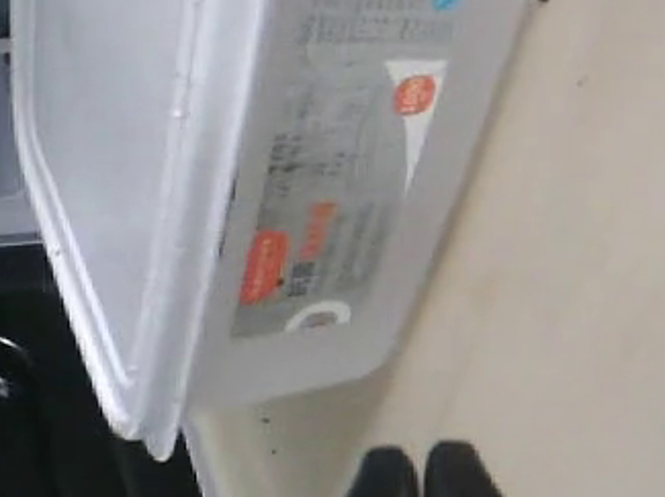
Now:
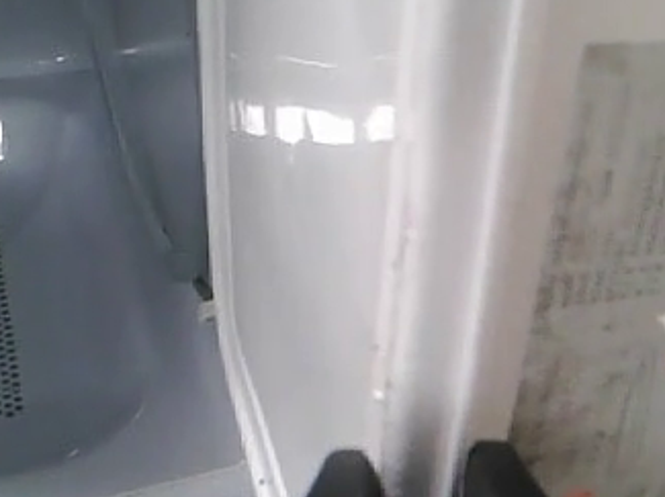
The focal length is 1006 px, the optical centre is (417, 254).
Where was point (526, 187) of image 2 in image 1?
out of view
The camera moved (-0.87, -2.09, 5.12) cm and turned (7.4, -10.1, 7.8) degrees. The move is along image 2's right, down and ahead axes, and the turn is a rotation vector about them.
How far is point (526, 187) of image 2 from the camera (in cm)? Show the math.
Same point in image 1: out of view, so can't triangulate
Depth by eye ≈ 10.3 cm
